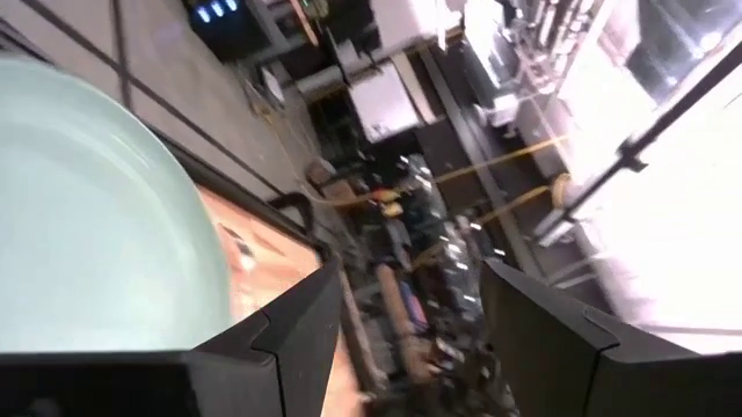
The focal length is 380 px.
From the fingertips, the distance to the plate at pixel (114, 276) comes to 10.1 inches.
